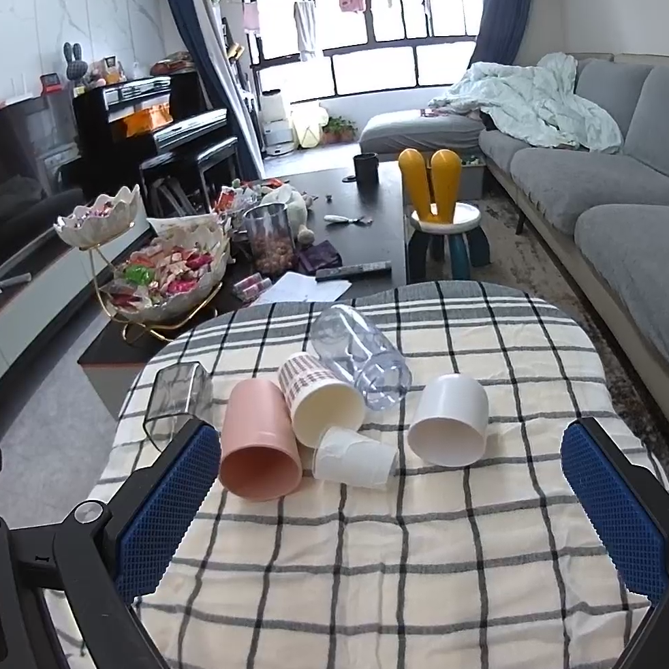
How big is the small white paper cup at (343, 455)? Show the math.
Actual span ~ 6.7 cm
Endpoints: (315, 450), (395, 466)
Span in pixels = sqrt((395 - 315)**2 + (466 - 450)**2) = 82 px
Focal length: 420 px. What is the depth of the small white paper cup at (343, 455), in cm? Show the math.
Depth = focal length * actual span / span in pixels = 420 * 6.7 / 82 = 34.3 cm
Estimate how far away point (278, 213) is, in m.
0.859
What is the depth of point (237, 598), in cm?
25.6
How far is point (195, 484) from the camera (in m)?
0.091
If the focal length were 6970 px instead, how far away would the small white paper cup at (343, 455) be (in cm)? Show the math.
Depth = focal length * actual span / span in pixels = 6970 * 6.7 / 82 = 569.5 cm
